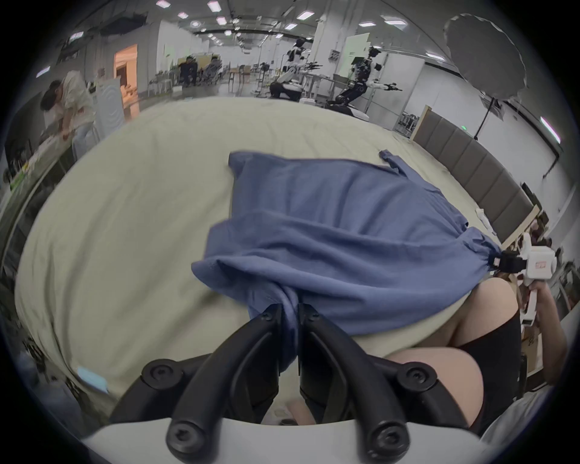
Q1. Of point column 210, row 125 and point column 149, row 294, which is a longer way from the camera?
A1. point column 210, row 125

Q2. Of point column 192, row 117 and point column 396, row 279, which is a longer way from the camera?
A2. point column 192, row 117

Q3. Of point column 421, row 219 and point column 209, row 148, which is a longer way from the camera?
A3. point column 209, row 148

Q4. distance camera point column 355, row 175
Use centimetres. Just the number.
A4. 31.2

